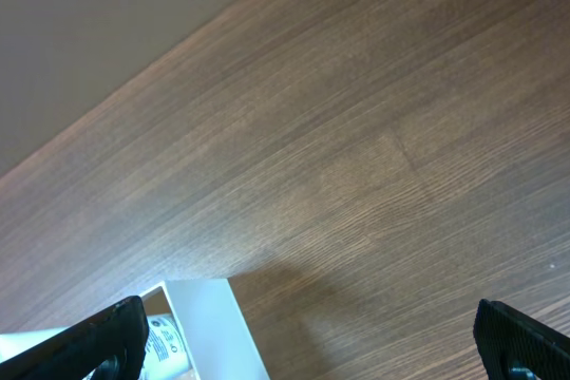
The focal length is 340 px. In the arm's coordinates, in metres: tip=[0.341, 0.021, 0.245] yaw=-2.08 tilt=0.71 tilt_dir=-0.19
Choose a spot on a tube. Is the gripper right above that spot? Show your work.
Tube: pixel (167, 364)
Where the gripper would land: (389, 286)
Offset right in the image: about -0.159 m
Offset up in the image: about -0.056 m
Image right, in the arm's axes = (cos(yaw), sin(yaw)) = (cos(-2.08), sin(-2.08)) = (-0.487, -0.873)
Image up, in the arm's axes = (-sin(yaw), cos(yaw)) = (0.873, -0.487)
Move = offset right * image right + offset up * image up = -0.159 * (-0.487, -0.873) + (-0.056) * (0.873, -0.487) = (0.029, 0.166) m
New position = tip + move = (0.341, 0.021) + (0.029, 0.166) = (0.370, 0.187) m
Distance to move = sqrt(0.029^2 + 0.166^2) = 0.169 m
Lined up (within 0.02 m)? 0.169 >= 0.02, so no
